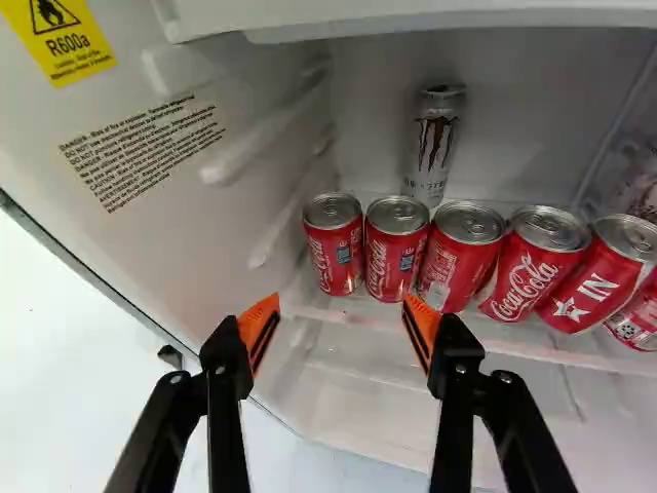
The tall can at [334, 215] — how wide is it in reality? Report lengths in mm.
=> 50
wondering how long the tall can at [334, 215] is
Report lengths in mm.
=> 111
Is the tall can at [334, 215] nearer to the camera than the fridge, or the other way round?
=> fridge
